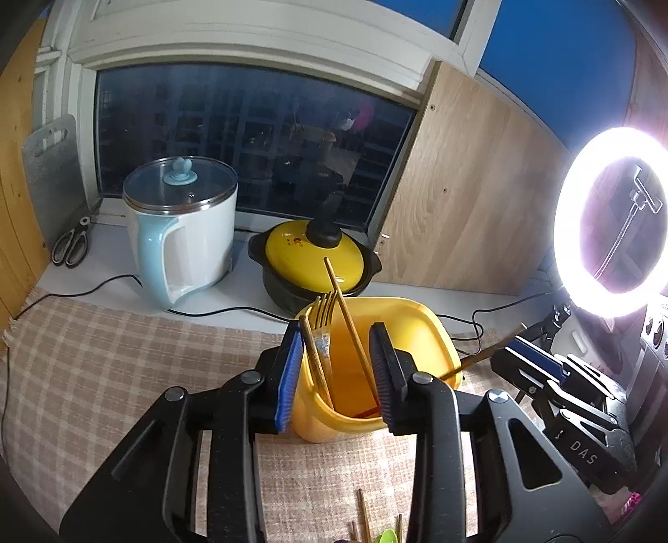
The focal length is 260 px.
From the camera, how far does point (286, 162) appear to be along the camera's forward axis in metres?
0.447

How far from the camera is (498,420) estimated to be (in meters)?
0.052

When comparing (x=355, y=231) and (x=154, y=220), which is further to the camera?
(x=355, y=231)

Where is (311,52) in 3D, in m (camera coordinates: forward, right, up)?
(0.270, -0.033, 0.297)

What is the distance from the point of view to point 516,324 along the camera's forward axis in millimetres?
529

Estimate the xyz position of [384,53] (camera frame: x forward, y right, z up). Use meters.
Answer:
(0.279, 0.073, 0.310)

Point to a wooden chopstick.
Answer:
(313,359)

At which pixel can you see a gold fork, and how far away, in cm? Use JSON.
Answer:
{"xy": [325, 326], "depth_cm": 21.6}

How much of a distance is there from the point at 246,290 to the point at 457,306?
1.416 feet

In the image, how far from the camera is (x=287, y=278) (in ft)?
1.058

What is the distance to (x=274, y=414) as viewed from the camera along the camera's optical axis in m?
0.066

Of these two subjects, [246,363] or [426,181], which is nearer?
[246,363]

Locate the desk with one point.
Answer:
(104,375)

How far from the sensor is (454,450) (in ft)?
0.146

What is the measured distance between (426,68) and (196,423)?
1.530 ft

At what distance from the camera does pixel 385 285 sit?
1.626ft

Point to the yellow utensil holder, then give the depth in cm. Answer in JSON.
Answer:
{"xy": [401, 335], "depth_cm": 25.6}

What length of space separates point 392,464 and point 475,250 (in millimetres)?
444

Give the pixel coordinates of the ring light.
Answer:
[610,225]

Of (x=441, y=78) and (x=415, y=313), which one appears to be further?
(x=441, y=78)

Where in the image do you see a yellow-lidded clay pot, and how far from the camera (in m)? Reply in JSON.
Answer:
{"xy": [313, 255], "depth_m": 0.333}

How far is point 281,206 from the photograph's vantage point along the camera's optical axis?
0.508 meters

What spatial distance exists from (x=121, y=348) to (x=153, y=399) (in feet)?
0.275
